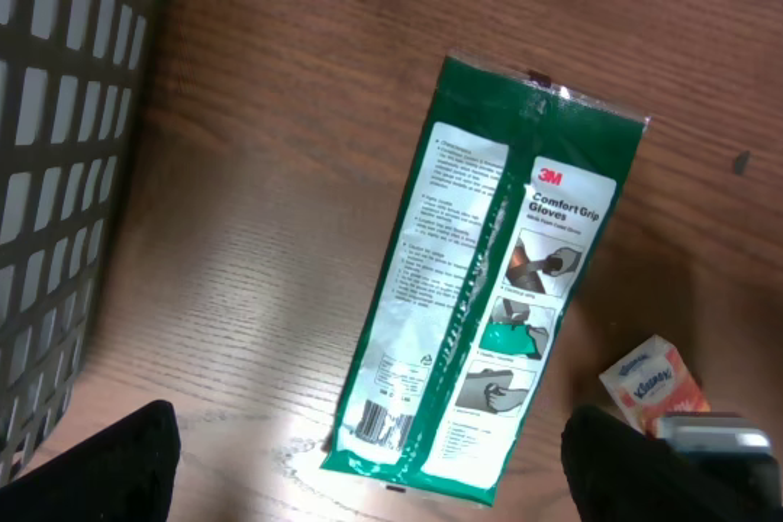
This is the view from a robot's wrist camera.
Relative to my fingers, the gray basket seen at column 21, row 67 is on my left.
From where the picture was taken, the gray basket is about 0.15 metres away.
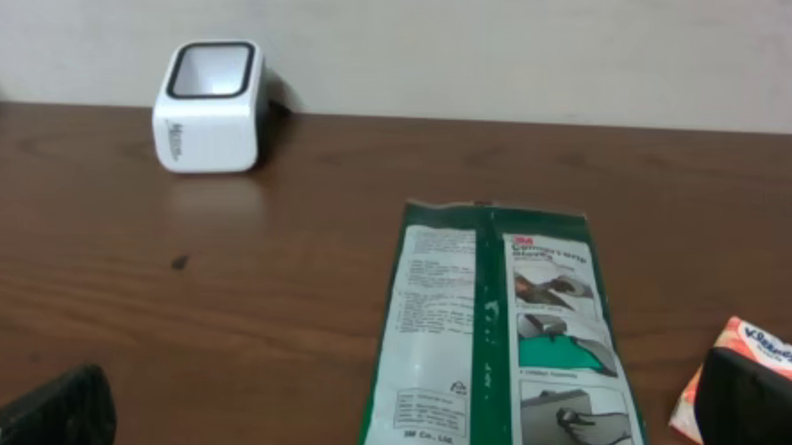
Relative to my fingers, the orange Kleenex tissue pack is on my right.
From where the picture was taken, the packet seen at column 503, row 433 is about 0.27 metres away.
